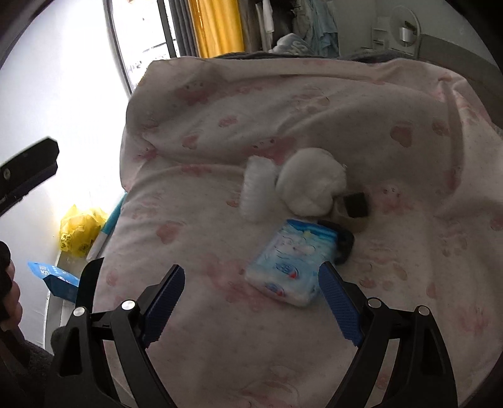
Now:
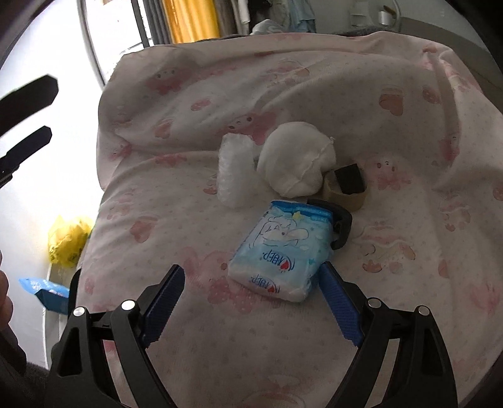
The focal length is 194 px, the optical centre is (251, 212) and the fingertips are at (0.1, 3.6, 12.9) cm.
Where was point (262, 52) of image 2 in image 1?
[287, 74]
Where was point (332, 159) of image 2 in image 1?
[343, 185]
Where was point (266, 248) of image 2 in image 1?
[278, 259]
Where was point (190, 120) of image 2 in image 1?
[217, 136]
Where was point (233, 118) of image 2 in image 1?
[258, 139]
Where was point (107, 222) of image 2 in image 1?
[132, 221]
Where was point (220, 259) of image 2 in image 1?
[239, 265]
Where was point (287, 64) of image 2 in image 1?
[309, 92]
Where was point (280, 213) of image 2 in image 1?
[293, 230]
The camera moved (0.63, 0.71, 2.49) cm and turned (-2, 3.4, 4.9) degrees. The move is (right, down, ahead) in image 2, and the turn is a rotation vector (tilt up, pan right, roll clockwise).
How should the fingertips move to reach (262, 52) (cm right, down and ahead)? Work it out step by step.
Match in image 1: (287, 74)
Lens distortion: too large to triangulate
Estimated depth ≈ 19.4 cm
Right of the camera ≈ 1.5 cm
Down from the camera ≈ -21.5 cm
From the fingertips = (right, down, depth) - fingertips = (1.5, -21.5, 19.4) - (0.1, 3.6, 12.9) = (1.4, -25.1, 6.5) cm
Would closing now pinch that exact spot? no
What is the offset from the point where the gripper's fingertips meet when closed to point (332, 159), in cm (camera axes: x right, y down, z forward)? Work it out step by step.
Match in image 1: (343, 185)
Lens distortion: too large to triangulate
Estimated depth ≈ 16.1 cm
Right of the camera ≈ 7.4 cm
Down from the camera ≈ -4.8 cm
From the fingertips = (right, down, depth) - fingertips = (7.4, -4.8, 16.1) - (0.1, 3.6, 12.9) = (7.3, -8.4, 3.2) cm
Would closing now pinch that exact spot? no
